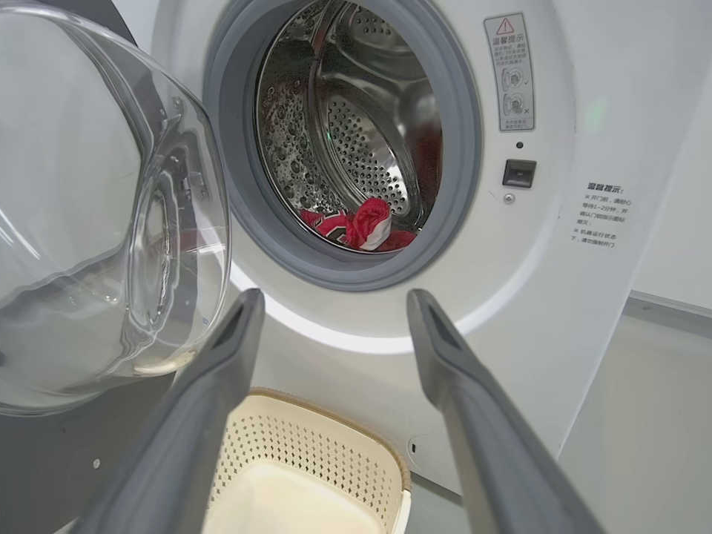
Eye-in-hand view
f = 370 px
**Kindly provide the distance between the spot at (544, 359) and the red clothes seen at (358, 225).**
Approximately 0.251 m.

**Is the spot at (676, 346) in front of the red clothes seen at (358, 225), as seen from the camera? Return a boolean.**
false

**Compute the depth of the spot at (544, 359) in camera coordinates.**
About 0.332 m from the camera.

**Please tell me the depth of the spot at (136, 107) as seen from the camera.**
0.226 m, roughly.

